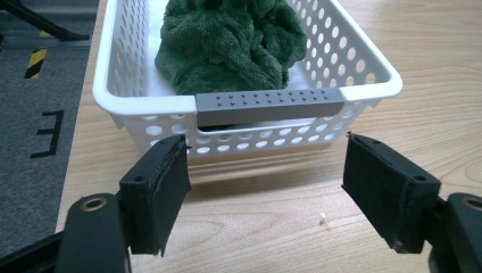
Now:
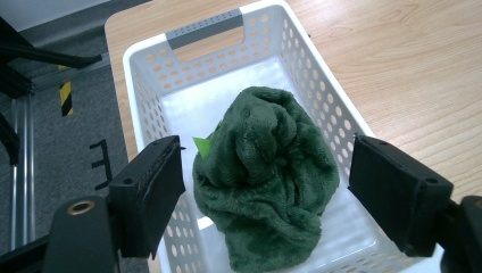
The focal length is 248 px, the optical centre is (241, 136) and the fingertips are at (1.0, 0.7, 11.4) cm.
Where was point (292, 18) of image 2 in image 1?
out of view
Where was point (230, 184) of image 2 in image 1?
[199, 5]
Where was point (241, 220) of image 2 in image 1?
[200, 62]
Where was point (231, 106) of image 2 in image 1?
out of view
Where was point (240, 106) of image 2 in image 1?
out of view
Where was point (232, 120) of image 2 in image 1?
out of view
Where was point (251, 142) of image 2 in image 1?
out of view
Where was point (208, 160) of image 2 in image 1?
out of view
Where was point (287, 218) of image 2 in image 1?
[248, 53]
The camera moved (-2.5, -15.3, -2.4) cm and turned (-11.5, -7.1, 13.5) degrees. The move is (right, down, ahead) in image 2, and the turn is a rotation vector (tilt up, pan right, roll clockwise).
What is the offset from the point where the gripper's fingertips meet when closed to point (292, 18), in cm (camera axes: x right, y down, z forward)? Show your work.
In image 1: out of view, so can't triangulate
Estimated depth ≈ 23.7 cm
Right of the camera ≈ 5.0 cm
Down from the camera ≈ -11.4 cm
From the fingertips = (right, down, depth) - fingertips = (5.0, -11.4, 23.7) - (1.0, 0.7, 11.4) = (4.0, -12.1, 12.3) cm
Between the fingers? no
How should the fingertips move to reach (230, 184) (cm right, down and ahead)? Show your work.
In image 1: (199, 5)
Lens distortion: small
Without the rotation = (199, 5) rotated by (11.5, 7.1, -13.5) degrees = (188, -51)
Disparity in y = -51 - 184 = -235 px
Pixels from centre = -51 - 136 = -187 px
Depth = (focal length · move down - pixels from centre · move ahead) / disparity = (248 · (-15.3) - (-187) · (-2.4)) / (-235) = (-3794.4 - 448.8) / (-235) = -4243.2 / (-235) = 18.1 cm
Right of the camera = (x - centre x) · depth / focal length = (230 - 241) · 18.1 / 248 = -0.8 cm
Down from the camera = (y - centre y) · depth / focal length = (184 - 136) · 18.1 / 248 = 3.5 cm
From the fingertips = (right, down, depth) - fingertips = (-0.8, 3.5, 18.1) - (1.0, 0.7, 11.4) = (-1.8, 2.8, 6.7) cm
Between the fingers? no
